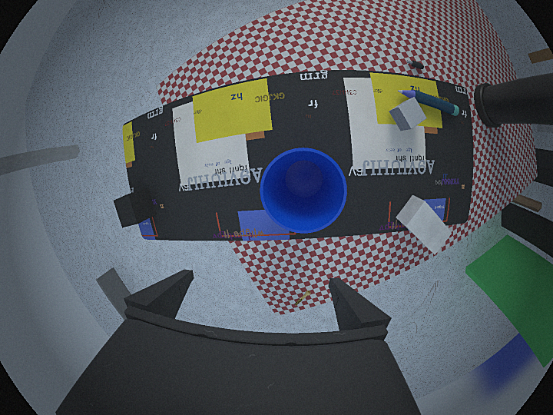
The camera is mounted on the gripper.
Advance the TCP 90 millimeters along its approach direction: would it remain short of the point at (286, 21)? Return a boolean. true
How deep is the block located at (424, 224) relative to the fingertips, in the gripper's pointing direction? Looks like 12.4 centimeters.
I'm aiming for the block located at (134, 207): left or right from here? For the block located at (134, 207), it's left.
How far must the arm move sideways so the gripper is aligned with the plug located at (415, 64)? 23.3 centimeters to the right, roughly.
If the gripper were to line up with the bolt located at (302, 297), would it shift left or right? Right, that's it.
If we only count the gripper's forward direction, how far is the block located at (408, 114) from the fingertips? I'd say 12.7 centimeters.
